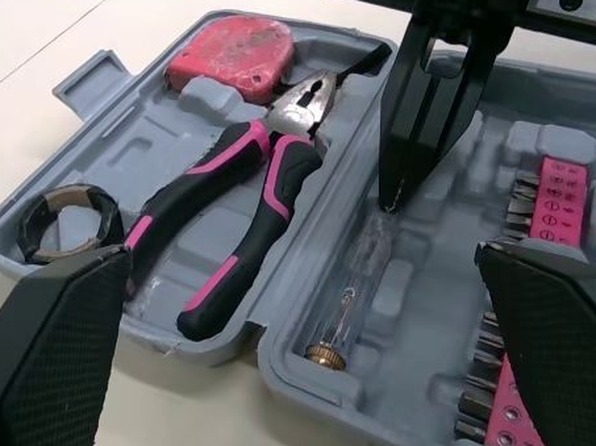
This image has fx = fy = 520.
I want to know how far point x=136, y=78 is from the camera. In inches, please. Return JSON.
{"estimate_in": 9.8}
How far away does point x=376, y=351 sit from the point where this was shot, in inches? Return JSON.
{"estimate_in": 6.8}
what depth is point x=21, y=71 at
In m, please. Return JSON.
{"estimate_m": 0.304}
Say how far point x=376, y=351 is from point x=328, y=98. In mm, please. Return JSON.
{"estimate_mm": 125}
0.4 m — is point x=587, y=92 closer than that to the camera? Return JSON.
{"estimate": true}
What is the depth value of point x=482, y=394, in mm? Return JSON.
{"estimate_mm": 154}
